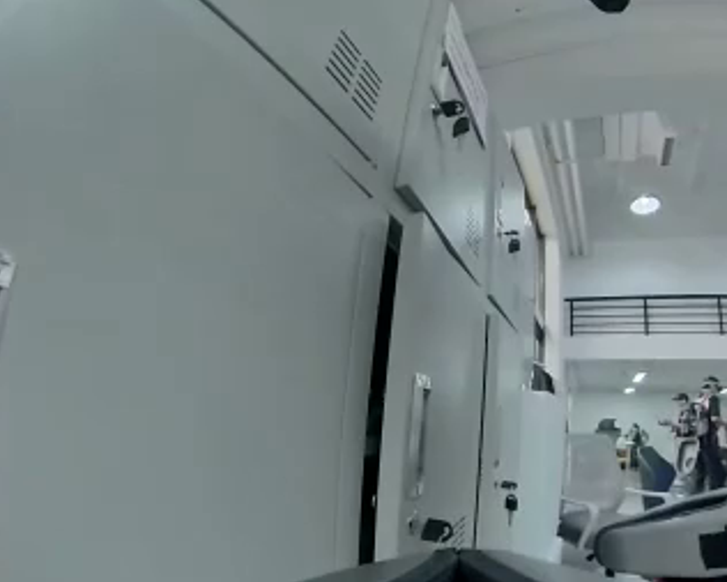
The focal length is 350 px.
Point (242, 557) is at a depth of 164 millimeters.
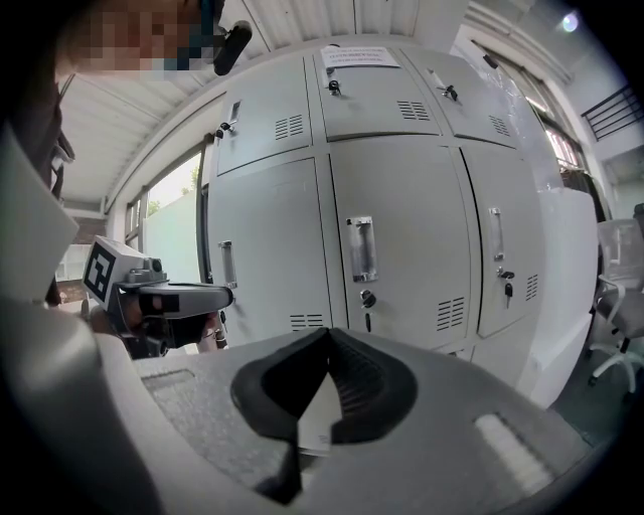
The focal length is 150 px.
Point (455, 274) is at a depth of 237 millimeters.
